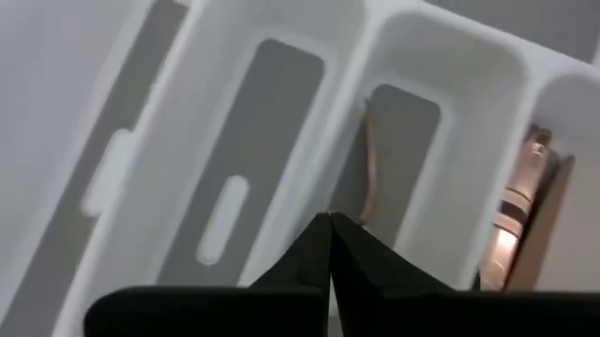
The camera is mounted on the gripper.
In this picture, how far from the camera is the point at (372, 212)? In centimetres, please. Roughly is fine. 14cm
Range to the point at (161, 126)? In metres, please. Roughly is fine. 0.11m
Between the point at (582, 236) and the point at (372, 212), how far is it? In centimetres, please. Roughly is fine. 8cm
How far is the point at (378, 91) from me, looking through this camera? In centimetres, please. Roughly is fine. 14cm
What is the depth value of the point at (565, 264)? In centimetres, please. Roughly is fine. 12cm
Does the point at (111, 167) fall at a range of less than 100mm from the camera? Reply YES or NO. NO
